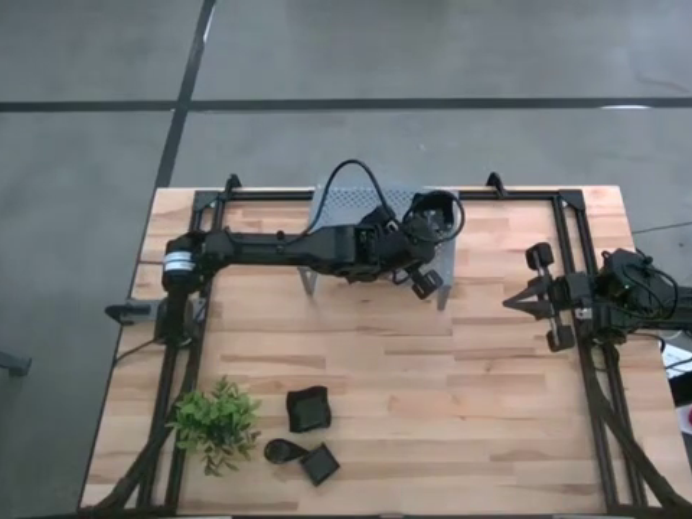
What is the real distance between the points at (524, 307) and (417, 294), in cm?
18.4
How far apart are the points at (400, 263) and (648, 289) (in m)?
0.455
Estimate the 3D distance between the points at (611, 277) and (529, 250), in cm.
14.4
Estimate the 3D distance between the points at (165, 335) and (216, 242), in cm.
35.8
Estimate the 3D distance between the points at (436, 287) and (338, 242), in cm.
20.3
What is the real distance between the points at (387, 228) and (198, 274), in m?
0.334
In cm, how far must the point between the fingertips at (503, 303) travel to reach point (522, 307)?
3.2
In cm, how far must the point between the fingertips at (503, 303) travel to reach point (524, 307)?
3.4
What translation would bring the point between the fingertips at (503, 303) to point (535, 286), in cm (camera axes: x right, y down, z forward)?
5.4, -3.0, -0.5
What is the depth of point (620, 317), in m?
0.899
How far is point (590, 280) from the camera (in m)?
0.802
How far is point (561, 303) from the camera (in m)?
0.791
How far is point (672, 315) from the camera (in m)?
0.883
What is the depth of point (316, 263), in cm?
67.7
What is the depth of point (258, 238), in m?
0.687
